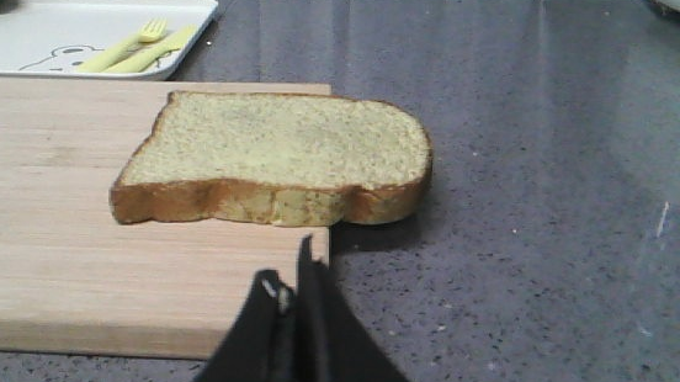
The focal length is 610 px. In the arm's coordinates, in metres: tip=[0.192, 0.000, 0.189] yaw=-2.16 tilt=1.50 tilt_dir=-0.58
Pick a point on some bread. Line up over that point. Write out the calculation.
Bread: at (280, 160)
Spot straight below the gripper: below the picture
Error right in the picture ≈ -0.007 m
Error up in the picture ≈ 0.159 m
Picture right, in the arm's axes = (cos(yaw), sin(yaw)) = (cos(-2.16), sin(-2.16)) = (-0.556, -0.831)
Picture up, in the arm's axes = (-sin(yaw), cos(yaw)) = (0.831, -0.556)
Move = error right * picture right + error up * picture up = -0.007 * (-0.556, -0.831) + 0.159 * (0.831, -0.556) = (0.136, -0.083) m
Goal = tip + move = (0.192, 0.000) + (0.136, -0.083) = (0.328, -0.083) m
Length of the move = sqrt(0.136^2 + (-0.083)^2) = 0.159 m
Lined up to begin with (within 0.02 m)? 0.159 >= 0.02, so no
